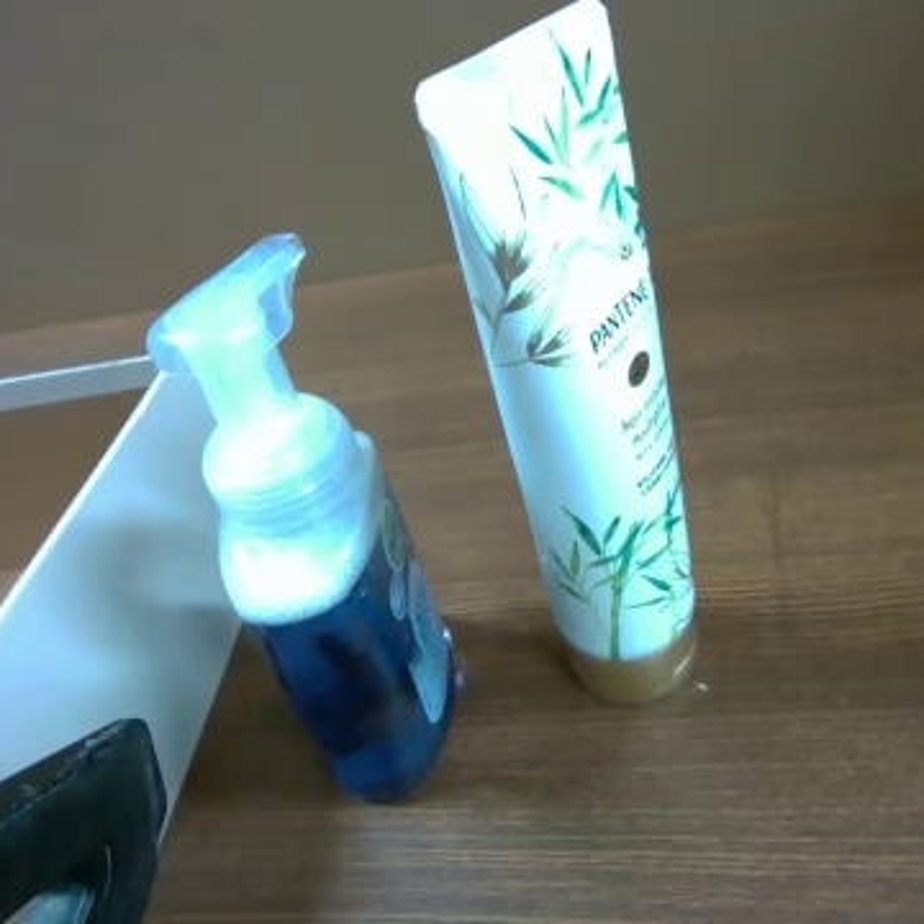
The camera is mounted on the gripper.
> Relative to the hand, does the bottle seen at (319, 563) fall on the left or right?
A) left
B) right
A) left
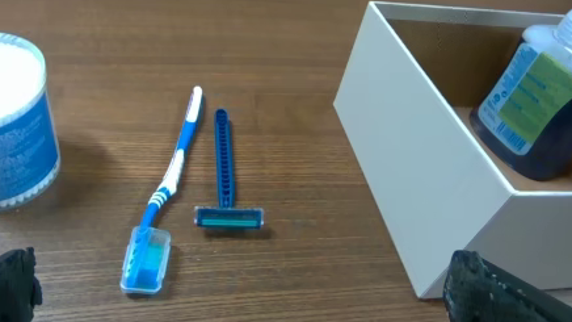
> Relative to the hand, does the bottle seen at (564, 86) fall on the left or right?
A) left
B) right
B) right
